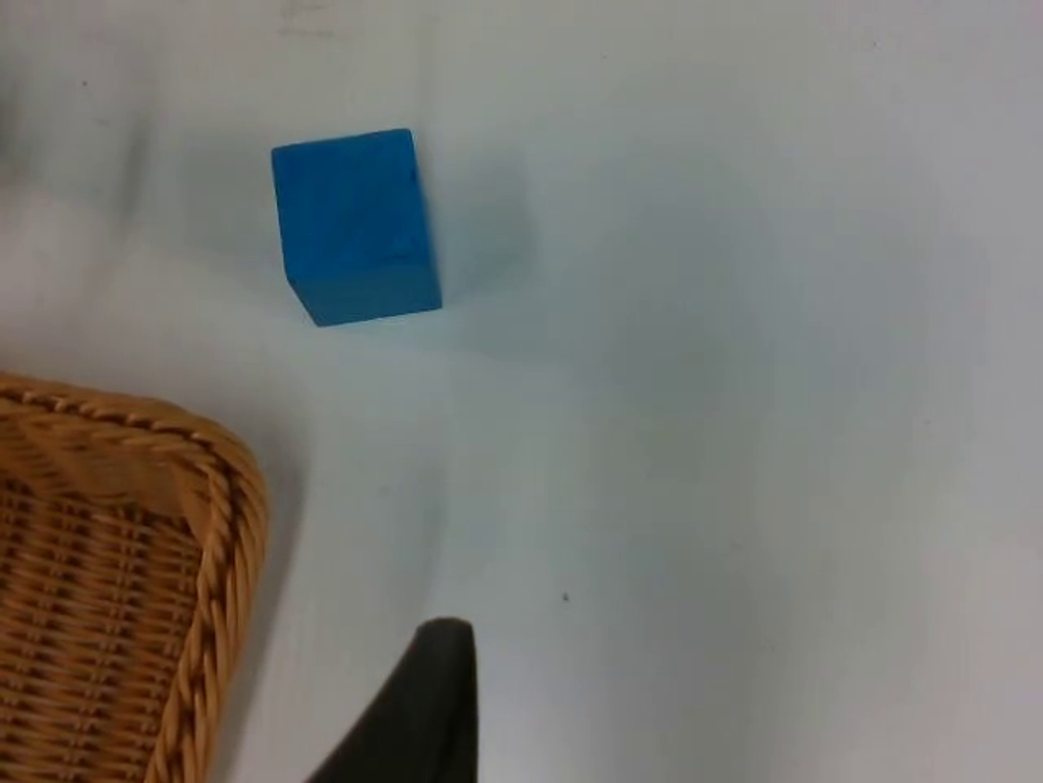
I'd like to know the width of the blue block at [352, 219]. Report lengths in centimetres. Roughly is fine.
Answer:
5 cm
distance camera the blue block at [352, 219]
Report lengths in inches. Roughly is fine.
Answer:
13 in
